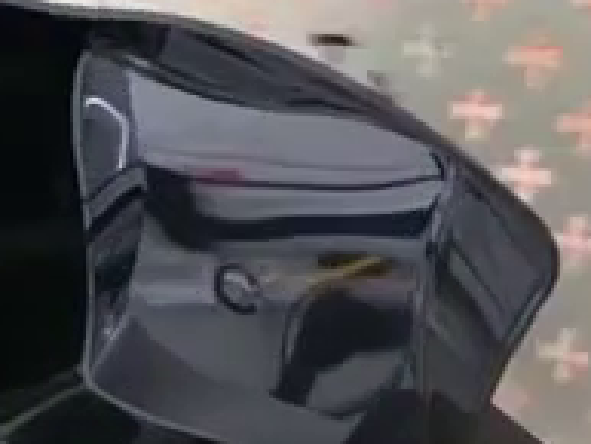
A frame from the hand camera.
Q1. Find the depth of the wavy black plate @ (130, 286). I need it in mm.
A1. 141 mm

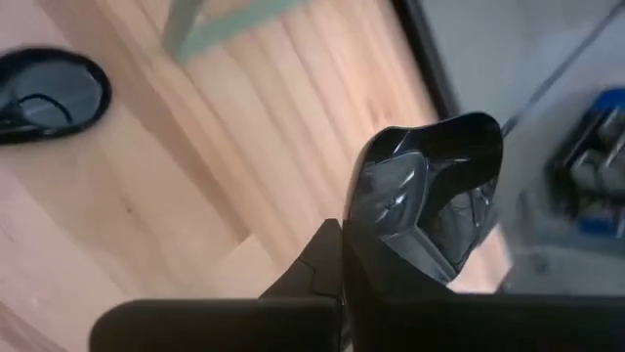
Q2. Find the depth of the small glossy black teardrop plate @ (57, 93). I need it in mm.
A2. 174 mm

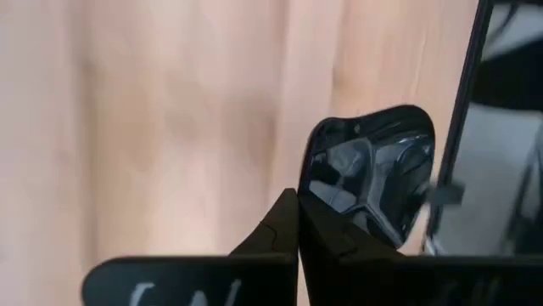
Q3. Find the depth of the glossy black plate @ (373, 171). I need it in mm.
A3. 113 mm

